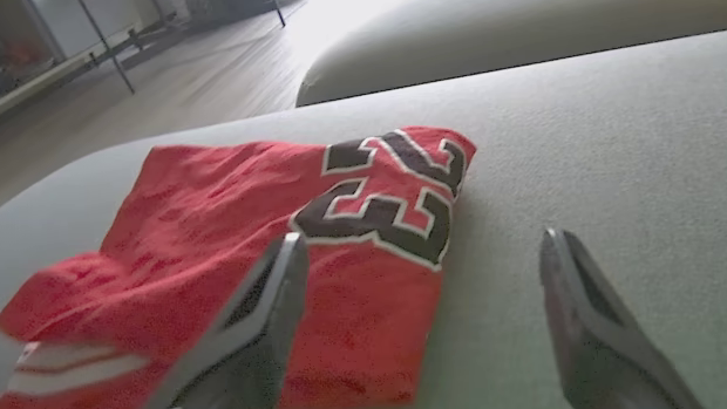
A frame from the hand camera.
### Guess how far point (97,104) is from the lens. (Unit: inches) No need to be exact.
approximately 93 in

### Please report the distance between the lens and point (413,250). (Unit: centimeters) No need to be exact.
approximately 22 cm

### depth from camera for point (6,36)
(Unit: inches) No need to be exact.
approximately 97 in

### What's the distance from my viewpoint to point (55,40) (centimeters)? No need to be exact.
approximately 244 cm

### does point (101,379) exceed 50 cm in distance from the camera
no

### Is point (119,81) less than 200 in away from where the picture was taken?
yes

